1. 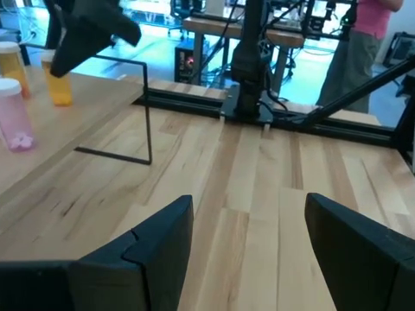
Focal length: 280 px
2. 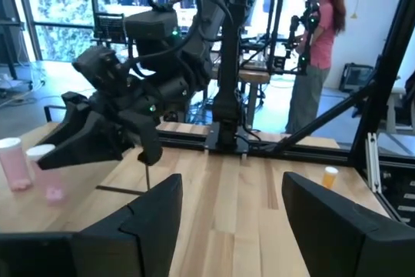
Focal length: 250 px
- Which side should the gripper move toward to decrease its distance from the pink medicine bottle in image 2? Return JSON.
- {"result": "left"}
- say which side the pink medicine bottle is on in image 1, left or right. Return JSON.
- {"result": "left"}
